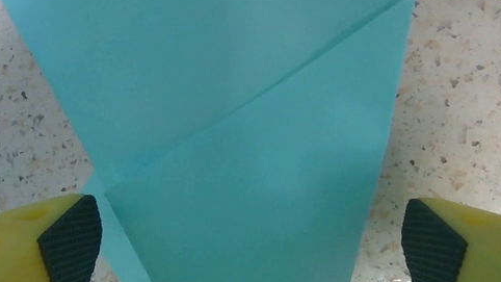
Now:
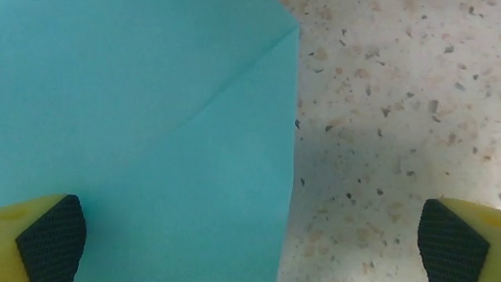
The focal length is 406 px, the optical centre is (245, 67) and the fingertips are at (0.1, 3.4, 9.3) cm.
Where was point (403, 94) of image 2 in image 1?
[473, 66]
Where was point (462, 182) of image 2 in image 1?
out of view
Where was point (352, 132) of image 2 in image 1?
[419, 101]
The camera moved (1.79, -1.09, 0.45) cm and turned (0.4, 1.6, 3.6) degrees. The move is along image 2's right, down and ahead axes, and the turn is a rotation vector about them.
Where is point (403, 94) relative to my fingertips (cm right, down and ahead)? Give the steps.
Match in image 1: (473, 66)
Lens distortion: small
Without the rotation = (473, 66) rotated by (-0.4, -1.6, -3.6) degrees = (458, 55)
Parallax in x = 458 - 403 = 55 px
Pixels from centre = 458 - 245 = 213 px
Depth = (focal length * move right - pixels from centre * move ahead) / parallax = (406 * 1.79 - 213 * 0.45) / 55 = (726.74 - 95.85) / 55 = 630.89 / 55 = 11.5 cm
Right of the camera = (x - centre x) * depth / focal length = (403 - 245) * 11.5 / 406 = 4.5 cm
Down from the camera = (y - centre y) * depth / focal length = (94 - 67) * 11.5 / 406 = 0.8 cm
From the fingertips = (right, down, depth) - fingertips = (4.5, 0.8, 11.5) - (0.1, 3.4, 9.3) = (4.4, -2.6, 2.2) cm
Between the fingers? no
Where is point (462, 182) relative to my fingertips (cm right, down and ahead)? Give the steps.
Match in image 1: out of view, so can't triangulate
Depth by eye ~ 10.8 cm
Right of the camera = (x - centre x) * depth / focal length = (462 - 245) * 10.8 / 406 = 5.8 cm
Down from the camera = (y - centre y) * depth / focal length = (182 - 67) * 10.8 / 406 = 3.1 cm
From the fingertips = (right, down, depth) - fingertips = (5.8, 3.1, 10.8) - (0.1, 3.4, 9.3) = (5.7, -0.3, 1.5) cm
Between the fingers? no
